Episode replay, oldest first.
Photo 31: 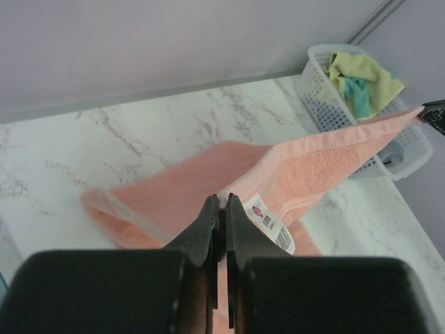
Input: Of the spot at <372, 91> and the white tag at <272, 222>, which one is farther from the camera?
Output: the spot at <372, 91>
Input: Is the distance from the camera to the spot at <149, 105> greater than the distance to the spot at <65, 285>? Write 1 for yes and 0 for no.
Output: 1
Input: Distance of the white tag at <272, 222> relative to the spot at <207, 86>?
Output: 44.1 cm
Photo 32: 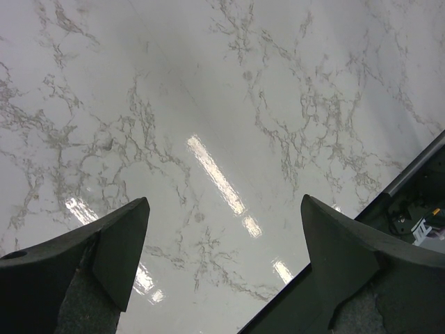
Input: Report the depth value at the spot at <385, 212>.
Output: 45.8 cm
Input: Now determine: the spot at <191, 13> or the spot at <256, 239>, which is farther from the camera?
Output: the spot at <256, 239>
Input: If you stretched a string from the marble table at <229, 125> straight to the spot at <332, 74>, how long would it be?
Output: 18.6 cm
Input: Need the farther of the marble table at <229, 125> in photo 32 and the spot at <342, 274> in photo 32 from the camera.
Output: the marble table at <229, 125> in photo 32
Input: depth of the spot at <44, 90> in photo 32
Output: 27.8 cm
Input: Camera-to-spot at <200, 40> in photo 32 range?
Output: 33.3 cm
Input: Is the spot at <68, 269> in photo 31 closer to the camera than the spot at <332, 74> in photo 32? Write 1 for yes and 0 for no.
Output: 1
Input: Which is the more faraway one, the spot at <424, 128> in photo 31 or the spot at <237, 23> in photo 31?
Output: the spot at <424, 128> in photo 31
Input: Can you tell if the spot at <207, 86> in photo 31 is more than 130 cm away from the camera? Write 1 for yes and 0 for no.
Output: 0
